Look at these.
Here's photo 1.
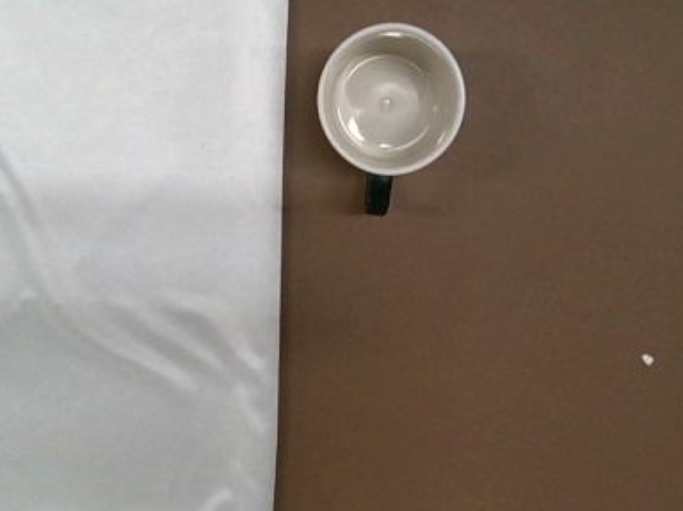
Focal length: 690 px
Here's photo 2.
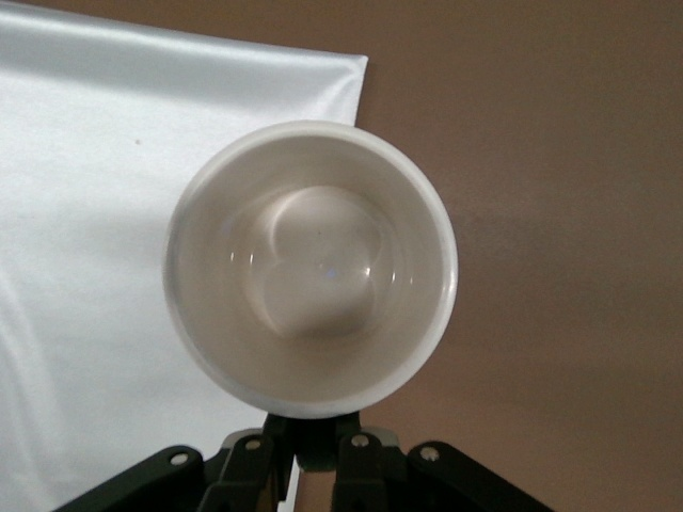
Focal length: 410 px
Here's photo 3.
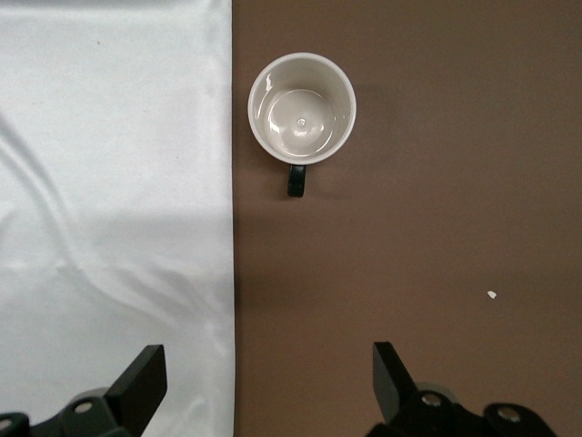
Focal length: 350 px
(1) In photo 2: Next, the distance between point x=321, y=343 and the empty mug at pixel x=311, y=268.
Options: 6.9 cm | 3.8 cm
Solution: 3.8 cm
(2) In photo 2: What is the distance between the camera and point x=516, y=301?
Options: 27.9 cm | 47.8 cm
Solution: 27.9 cm
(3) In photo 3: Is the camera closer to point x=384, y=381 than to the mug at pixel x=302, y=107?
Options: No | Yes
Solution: Yes
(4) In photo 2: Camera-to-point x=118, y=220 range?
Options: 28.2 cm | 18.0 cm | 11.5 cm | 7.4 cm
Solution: 28.2 cm
